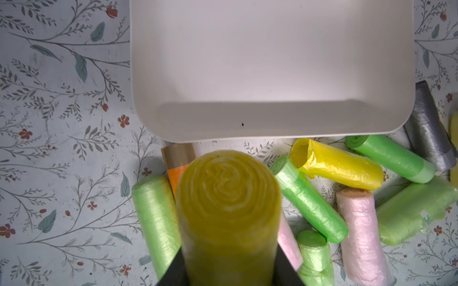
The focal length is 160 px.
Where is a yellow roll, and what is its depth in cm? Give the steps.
Position in the image: (318, 159)
Opposite edges: (291, 152), (382, 182)
Apparent span = √((382 - 291)² + (182 - 152)²) = 96 px
Actual span ≈ 14.4 cm
Depth = focal length × actual span / apparent span = 160 × 14.4 / 96 = 24.0 cm
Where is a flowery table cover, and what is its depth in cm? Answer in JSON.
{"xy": [78, 148], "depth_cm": 23.0}
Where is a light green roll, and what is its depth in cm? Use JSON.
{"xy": [374, 146], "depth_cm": 25.5}
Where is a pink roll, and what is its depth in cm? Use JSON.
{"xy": [366, 268], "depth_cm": 24.3}
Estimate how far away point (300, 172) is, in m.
0.243
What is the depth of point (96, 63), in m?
0.232
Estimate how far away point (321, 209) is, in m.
0.238
